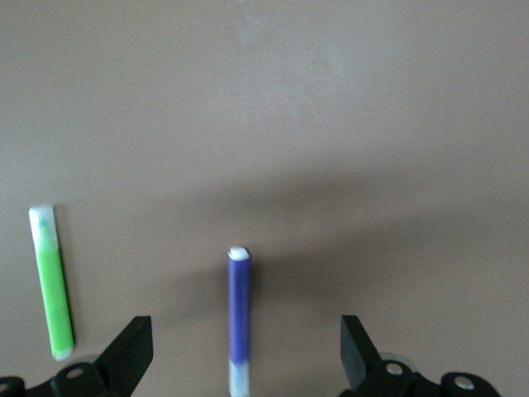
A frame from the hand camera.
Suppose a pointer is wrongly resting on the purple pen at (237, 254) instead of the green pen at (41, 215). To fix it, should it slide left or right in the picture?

left

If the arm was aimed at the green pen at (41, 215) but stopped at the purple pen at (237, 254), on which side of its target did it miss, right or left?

right

